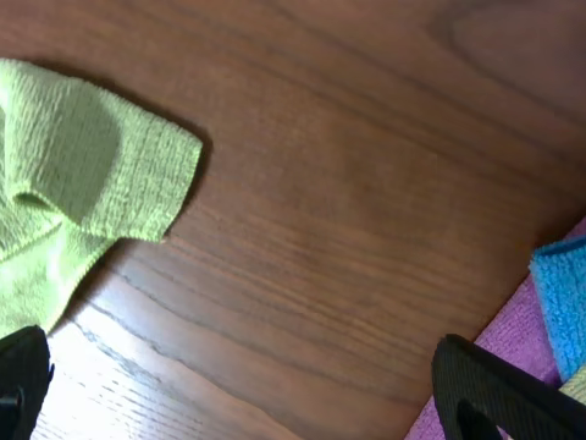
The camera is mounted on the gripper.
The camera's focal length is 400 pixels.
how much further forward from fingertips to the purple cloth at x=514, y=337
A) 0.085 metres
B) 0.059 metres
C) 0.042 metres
A
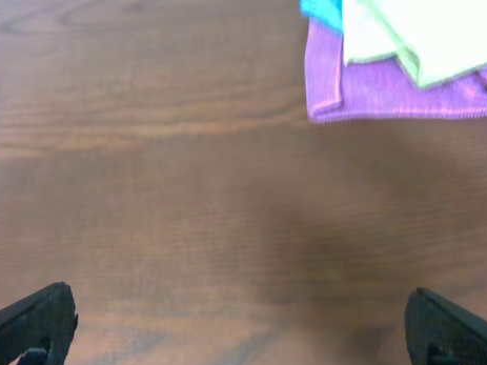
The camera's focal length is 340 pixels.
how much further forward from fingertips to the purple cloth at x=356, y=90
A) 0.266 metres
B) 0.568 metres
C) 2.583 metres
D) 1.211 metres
A
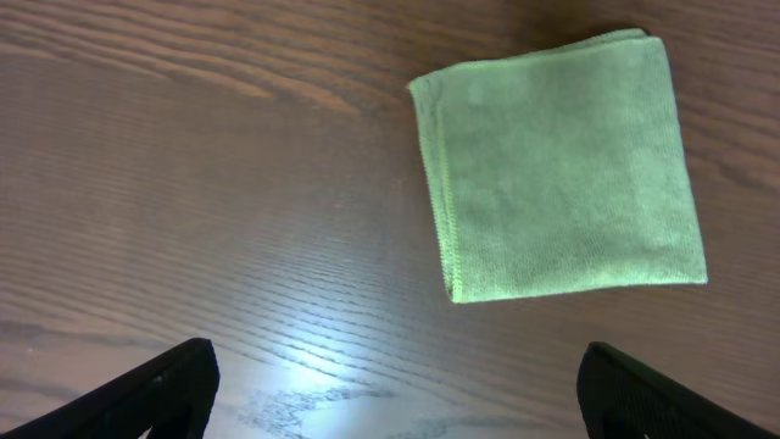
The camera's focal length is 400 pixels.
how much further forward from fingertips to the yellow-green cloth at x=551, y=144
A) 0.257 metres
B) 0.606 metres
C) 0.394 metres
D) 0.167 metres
D
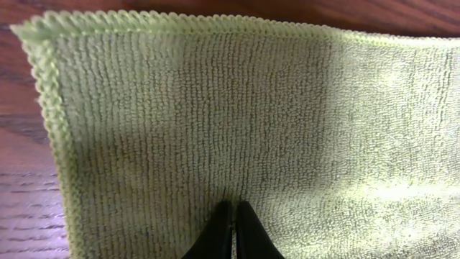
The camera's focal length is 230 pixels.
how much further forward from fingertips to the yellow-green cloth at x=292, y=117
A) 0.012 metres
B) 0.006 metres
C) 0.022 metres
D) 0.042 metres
C
